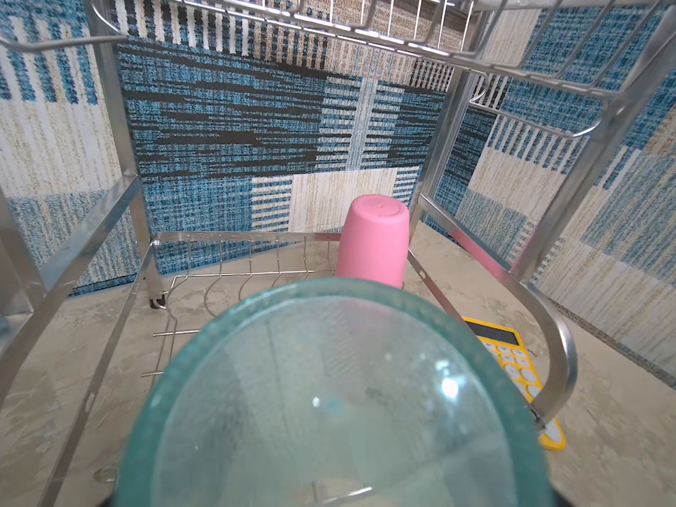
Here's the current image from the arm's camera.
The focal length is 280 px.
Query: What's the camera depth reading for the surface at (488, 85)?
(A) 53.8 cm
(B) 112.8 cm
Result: A
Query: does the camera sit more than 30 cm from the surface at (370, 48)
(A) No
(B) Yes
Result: B
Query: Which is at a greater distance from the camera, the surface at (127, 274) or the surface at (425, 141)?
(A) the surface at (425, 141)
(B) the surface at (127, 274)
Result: A
